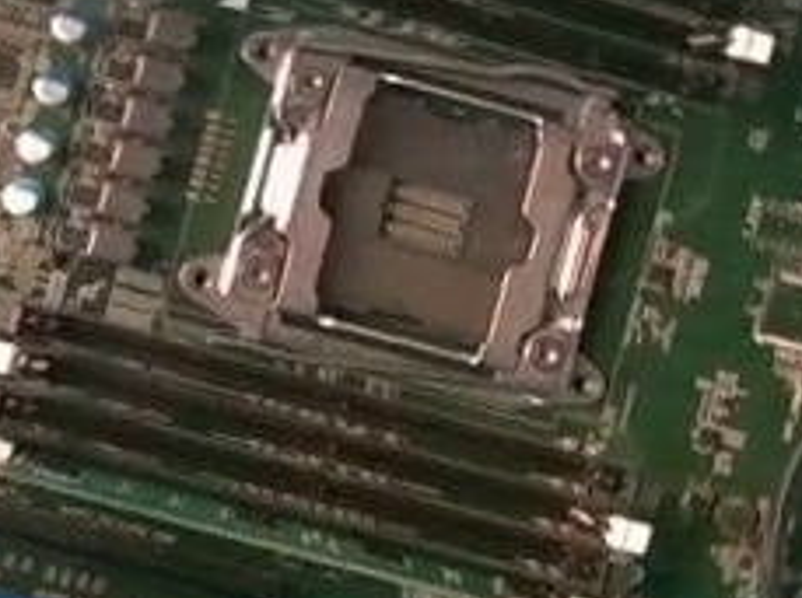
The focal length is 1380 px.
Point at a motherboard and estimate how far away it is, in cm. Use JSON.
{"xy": [355, 225], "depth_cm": 32.5}
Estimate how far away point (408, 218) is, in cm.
32.5
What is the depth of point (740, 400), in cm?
32.8
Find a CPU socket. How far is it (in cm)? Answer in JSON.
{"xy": [432, 194], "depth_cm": 32.5}
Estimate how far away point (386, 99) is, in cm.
32.6
